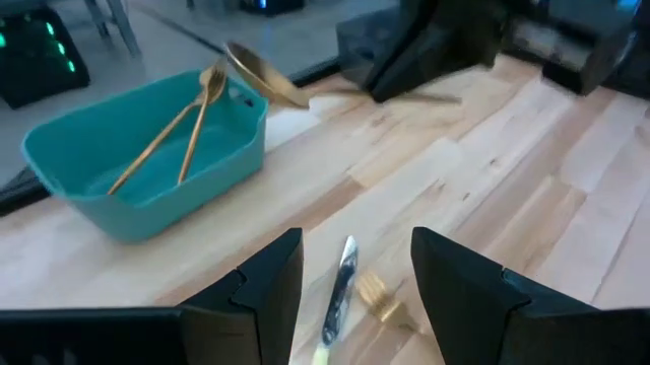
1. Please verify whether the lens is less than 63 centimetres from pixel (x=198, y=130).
yes
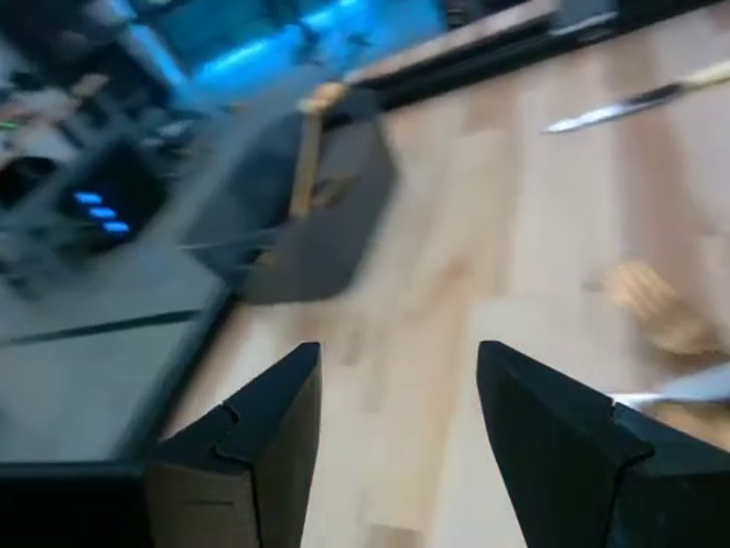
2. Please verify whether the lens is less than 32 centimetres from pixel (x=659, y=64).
no
